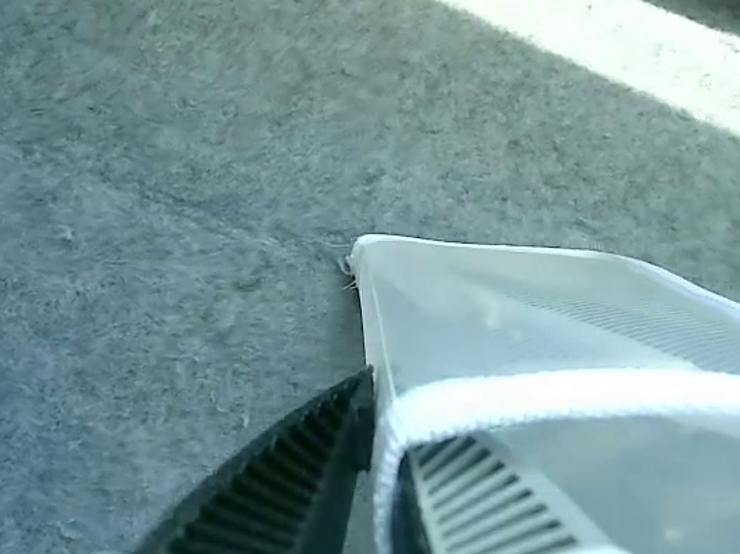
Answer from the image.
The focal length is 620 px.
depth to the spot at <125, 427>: 28.4 centimeters
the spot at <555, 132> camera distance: 31.4 centimeters
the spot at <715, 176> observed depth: 31.3 centimeters
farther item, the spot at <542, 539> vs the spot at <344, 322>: the spot at <344, 322>
